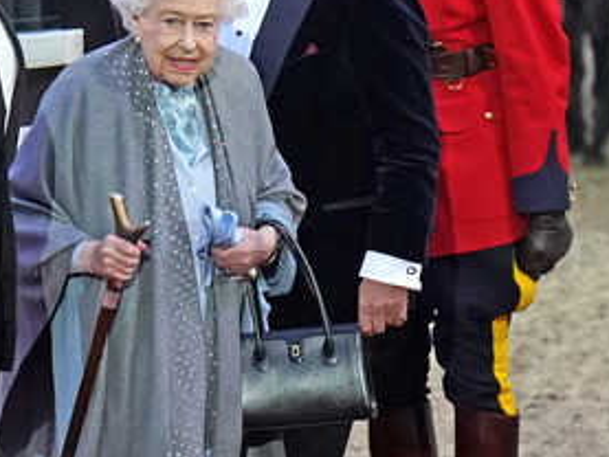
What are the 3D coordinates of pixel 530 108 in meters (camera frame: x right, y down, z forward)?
(0.49, -0.26, 12.31)

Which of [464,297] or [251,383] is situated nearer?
[251,383]

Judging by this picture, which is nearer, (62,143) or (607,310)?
(62,143)

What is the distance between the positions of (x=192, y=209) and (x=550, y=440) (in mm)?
8454

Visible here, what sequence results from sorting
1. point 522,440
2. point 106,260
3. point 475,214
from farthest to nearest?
point 522,440 → point 475,214 → point 106,260

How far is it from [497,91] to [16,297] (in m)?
2.70

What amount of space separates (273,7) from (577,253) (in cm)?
1630

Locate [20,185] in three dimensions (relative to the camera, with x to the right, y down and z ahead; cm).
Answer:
(-51, -8, 1036)

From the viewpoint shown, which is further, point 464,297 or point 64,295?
point 464,297

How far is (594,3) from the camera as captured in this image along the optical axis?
33537mm

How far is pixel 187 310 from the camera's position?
10338 millimetres

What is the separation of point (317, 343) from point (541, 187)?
1804 millimetres

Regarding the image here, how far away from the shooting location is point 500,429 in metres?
12.8

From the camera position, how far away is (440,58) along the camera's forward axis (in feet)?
40.9

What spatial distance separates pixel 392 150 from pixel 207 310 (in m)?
0.92

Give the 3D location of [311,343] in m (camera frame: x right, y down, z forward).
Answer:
(0.01, 0.21, 10.66)

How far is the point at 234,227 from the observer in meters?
10.3

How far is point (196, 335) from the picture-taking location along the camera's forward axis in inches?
407

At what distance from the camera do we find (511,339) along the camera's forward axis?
22.2 meters

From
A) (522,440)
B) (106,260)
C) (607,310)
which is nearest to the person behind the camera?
(106,260)

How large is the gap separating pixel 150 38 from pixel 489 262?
2506 mm

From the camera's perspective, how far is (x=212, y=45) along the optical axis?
33.5ft

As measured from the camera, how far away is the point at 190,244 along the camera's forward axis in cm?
1035
